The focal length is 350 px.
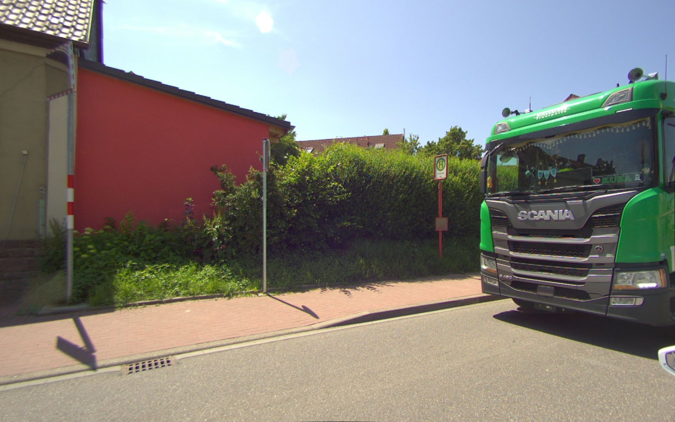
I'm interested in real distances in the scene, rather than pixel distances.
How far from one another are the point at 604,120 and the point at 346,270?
16.7 ft

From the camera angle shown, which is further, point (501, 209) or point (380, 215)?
point (380, 215)

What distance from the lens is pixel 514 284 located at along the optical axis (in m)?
5.62

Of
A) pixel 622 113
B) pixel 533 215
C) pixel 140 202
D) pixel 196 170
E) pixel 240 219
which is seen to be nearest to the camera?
pixel 622 113

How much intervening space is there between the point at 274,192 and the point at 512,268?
4803 mm

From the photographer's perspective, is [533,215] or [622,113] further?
[533,215]

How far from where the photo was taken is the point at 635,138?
4880mm

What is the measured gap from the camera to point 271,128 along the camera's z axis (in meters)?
9.83

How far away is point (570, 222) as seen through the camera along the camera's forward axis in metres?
4.91

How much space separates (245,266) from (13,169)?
4.75 m

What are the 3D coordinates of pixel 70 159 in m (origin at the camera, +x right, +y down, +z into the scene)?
(-5.58, -1.08, 7.17)

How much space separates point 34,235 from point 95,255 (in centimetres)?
140

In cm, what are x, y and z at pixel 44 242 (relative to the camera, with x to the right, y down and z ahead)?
(-557, 52, 654)

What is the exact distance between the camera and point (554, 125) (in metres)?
5.29

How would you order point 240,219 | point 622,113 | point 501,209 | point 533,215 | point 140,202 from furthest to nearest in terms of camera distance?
point 140,202 → point 240,219 → point 501,209 → point 533,215 → point 622,113

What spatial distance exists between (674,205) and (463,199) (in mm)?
6231

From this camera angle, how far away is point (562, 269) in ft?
16.4

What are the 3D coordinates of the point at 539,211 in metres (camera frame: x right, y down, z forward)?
(3.00, -0.03, 5.20)

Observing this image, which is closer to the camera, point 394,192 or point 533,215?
point 533,215

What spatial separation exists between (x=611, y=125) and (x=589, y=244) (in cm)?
154

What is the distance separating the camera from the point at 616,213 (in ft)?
14.5

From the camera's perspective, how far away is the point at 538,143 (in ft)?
17.9

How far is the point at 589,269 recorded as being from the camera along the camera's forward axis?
15.5ft
